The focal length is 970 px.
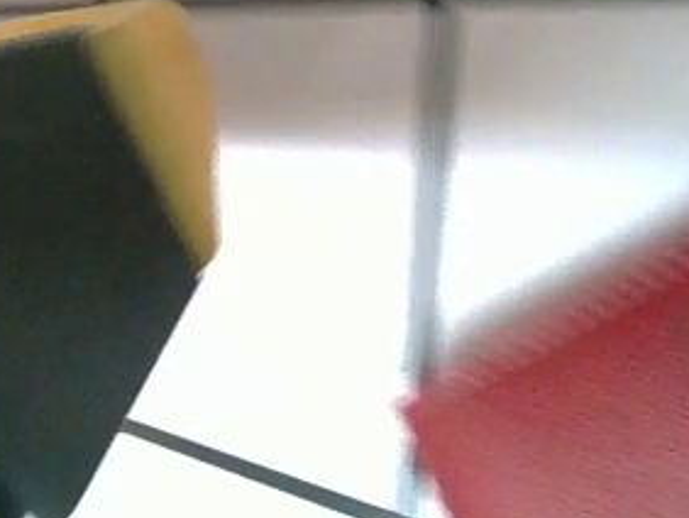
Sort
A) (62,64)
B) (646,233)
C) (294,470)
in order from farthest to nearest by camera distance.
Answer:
(294,470)
(646,233)
(62,64)

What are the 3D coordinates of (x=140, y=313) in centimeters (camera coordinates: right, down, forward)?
(-2.5, 0.7, 11.7)

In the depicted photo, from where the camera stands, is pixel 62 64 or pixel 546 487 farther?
pixel 546 487

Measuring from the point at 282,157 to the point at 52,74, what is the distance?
0.102 m

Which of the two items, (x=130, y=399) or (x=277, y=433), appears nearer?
(x=130, y=399)

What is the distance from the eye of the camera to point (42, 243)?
104 millimetres

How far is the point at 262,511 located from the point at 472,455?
0.174 feet

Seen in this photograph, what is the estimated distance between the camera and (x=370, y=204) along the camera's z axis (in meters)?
0.190

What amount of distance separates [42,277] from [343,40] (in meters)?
0.103

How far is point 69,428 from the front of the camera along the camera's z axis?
0.367 feet

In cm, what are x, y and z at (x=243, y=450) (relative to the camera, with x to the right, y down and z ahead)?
(-2.2, 4.1, 21.2)

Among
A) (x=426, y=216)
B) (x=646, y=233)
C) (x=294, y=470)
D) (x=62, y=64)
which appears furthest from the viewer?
(x=294, y=470)

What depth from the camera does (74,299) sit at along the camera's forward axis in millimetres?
108

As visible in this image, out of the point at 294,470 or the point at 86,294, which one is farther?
the point at 294,470

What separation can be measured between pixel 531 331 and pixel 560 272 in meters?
0.012

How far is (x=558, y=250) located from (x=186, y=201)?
0.076 m

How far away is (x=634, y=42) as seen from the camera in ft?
0.527

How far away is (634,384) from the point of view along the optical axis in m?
0.165

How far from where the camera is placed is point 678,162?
0.158 m

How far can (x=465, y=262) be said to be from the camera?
0.180 m

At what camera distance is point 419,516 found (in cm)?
18.9

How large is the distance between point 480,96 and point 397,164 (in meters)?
0.021

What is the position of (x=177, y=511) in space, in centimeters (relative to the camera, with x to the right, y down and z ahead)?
(-3.9, 5.7, 22.4)
